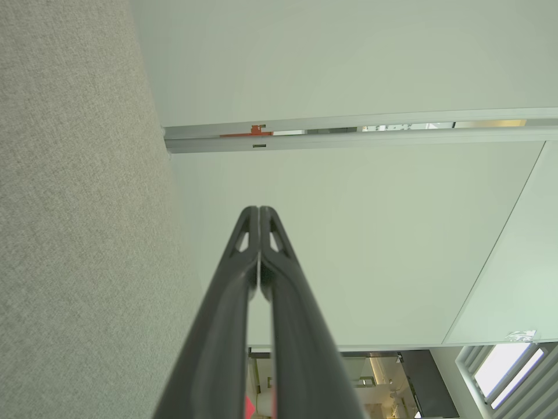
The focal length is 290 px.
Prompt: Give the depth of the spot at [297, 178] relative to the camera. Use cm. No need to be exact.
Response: 80 cm

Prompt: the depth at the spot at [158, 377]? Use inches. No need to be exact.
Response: 13 in

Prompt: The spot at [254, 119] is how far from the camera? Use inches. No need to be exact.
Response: 28 in

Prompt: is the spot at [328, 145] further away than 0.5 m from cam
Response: Yep

